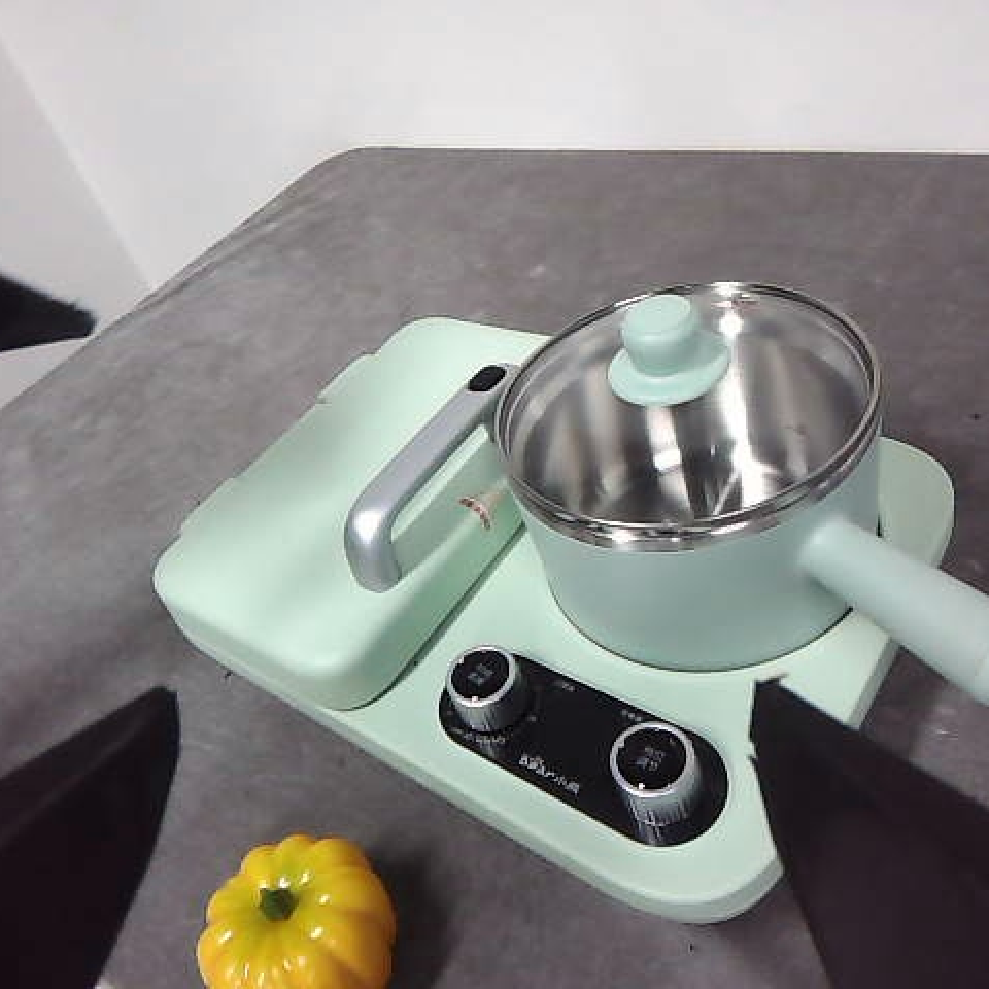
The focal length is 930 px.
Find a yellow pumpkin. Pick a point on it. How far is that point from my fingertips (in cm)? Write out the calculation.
Where the fingertips would meet: at (471, 714), depth ≈ 12.3 cm
Yellow pumpkin: at (303, 917), depth ≈ 37.7 cm
Ahead = object depth - fingertip depth = 37.7 - 12.3 = 25.4 cm
Right of the fingertips ≈ -6.6 cm
Down from the fingertips ≈ 14.3 cm
Straight-line distance = √(ahead² + right² + down²) = √(25.4² + (-6.6)² + 14.3²) = 29.9 cm
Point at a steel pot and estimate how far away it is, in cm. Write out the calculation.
Pixel: (687, 437)
Edge pixels: (689, 668), (732, 283)
Span in pixels = √((732 - 689)² + (668 - 283)²) = 387 px
True span ≈ 17.1 cm
Distance from the camera = focal length × true span / span in pixels = 930 × 17.1 / 387 = 41.1 cm
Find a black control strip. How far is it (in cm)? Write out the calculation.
Pixel: (555, 751)
Edge pixels: (559, 797), (609, 696)
Span in pixels = √((609 - 559)² + (797 - 696)²) = 113 px
True span ≈ 4.8 cm
Distance from the camera = focal length × true span / span in pixels = 930 × 4.8 / 113 = 39.5 cm
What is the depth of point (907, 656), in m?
0.432
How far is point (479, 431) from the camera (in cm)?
47.5
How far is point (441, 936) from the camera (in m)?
0.408
